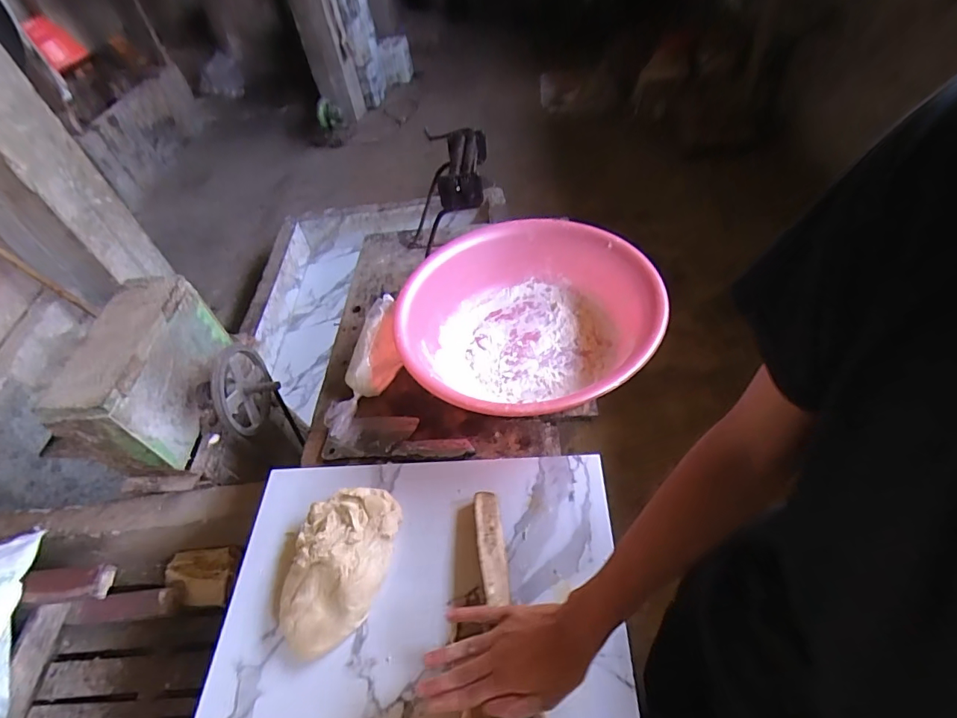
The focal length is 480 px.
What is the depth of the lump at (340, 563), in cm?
61.1
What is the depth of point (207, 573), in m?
1.008
